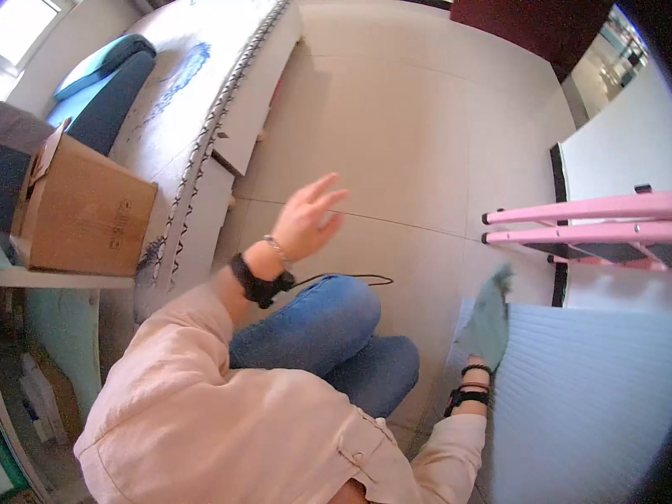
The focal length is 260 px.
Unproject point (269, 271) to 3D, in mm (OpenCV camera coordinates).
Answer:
(-91, 27, 345)

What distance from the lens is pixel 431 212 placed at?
2.833 feet

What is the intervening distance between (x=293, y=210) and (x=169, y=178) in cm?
34.3

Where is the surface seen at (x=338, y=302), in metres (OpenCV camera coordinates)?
(0.005, 0.098, 0.497)

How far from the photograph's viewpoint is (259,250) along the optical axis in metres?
0.339

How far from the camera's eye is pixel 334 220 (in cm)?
38.8

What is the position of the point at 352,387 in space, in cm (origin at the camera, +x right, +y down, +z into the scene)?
(3.9, 28.3, 48.7)

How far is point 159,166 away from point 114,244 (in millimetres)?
227

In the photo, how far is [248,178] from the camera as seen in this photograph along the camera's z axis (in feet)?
2.714

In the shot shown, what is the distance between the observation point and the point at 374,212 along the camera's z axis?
94.3cm

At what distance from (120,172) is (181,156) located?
151 millimetres

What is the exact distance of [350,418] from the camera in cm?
24.7

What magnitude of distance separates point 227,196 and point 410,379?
2.561 feet

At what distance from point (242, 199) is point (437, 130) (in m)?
0.767

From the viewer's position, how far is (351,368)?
49.5cm

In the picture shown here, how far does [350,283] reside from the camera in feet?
1.686

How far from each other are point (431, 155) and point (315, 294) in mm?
701

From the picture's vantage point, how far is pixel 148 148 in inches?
19.10
